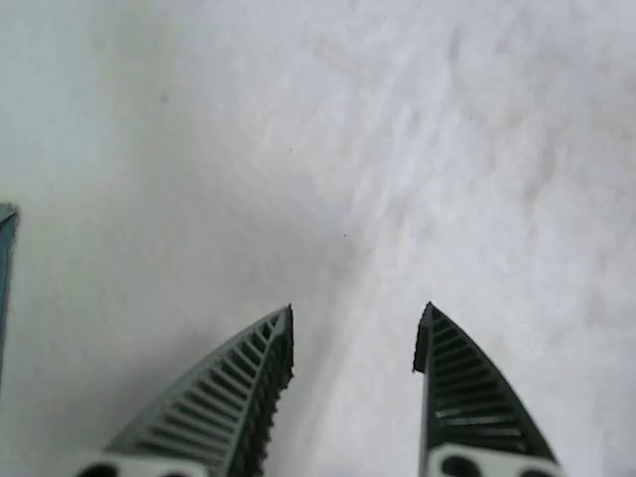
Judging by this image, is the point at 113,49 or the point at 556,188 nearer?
the point at 556,188

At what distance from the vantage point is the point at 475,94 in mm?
151

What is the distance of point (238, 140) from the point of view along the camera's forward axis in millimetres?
163

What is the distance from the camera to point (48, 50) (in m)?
0.176

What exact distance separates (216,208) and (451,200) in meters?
0.083

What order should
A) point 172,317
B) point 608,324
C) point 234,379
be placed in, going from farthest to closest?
point 172,317 → point 608,324 → point 234,379

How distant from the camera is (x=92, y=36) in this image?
0.568ft

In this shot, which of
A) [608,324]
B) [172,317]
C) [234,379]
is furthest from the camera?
[172,317]

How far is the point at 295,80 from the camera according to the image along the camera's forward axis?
0.161m

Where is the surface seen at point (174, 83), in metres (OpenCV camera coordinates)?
(-0.054, -0.059, 0.168)

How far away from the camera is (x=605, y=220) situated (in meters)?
0.144

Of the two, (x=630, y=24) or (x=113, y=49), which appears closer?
(x=630, y=24)

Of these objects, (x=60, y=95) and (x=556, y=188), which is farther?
(x=60, y=95)

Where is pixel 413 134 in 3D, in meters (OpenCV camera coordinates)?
(0.033, -0.037, 0.154)

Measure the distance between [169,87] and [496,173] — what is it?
0.121m

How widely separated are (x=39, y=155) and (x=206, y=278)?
83mm

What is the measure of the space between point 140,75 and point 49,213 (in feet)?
0.208

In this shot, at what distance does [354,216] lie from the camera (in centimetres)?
15.6

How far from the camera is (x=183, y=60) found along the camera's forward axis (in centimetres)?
16.7

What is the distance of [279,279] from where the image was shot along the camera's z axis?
0.523ft

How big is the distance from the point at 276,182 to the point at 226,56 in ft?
0.166

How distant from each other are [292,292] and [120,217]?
0.071m

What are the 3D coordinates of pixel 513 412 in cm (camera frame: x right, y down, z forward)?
(3.8, 3.4, 8.8)
